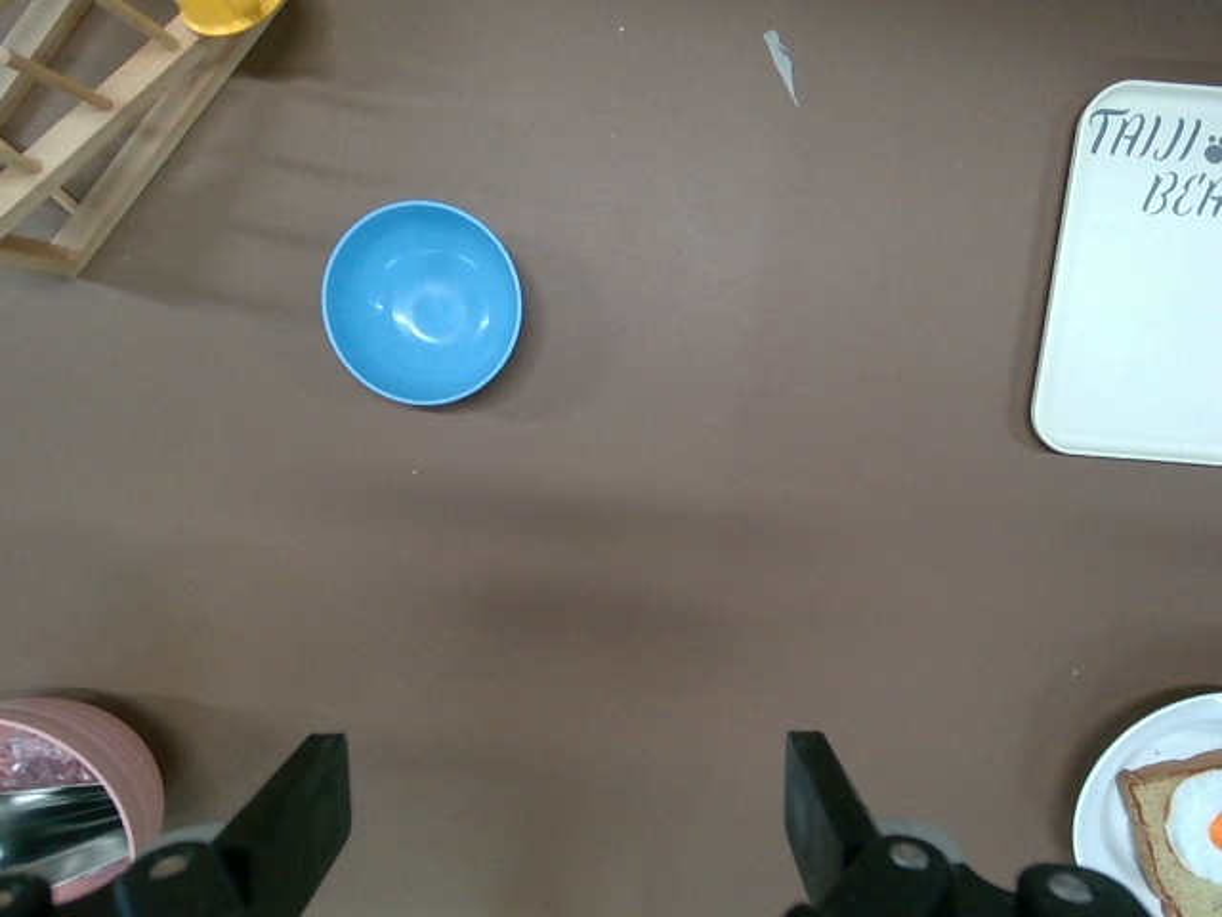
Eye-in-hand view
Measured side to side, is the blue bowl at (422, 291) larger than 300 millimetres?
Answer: No
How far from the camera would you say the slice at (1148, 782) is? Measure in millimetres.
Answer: Around 575 millimetres
